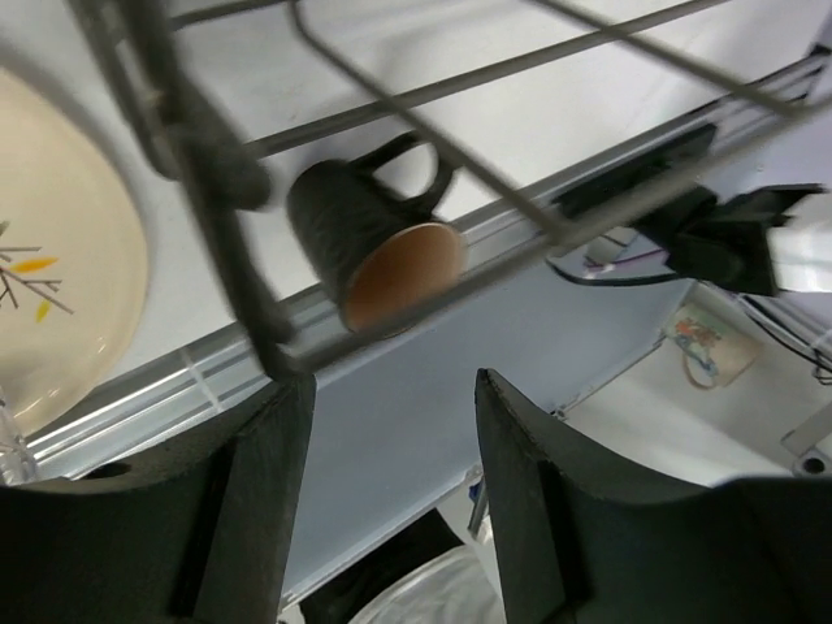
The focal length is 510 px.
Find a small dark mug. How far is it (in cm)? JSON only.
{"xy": [377, 246], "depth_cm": 21.0}
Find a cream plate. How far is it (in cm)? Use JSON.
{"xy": [73, 250], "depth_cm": 20.9}
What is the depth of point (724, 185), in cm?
62.0
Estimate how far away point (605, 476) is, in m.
0.071
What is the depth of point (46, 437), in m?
0.272
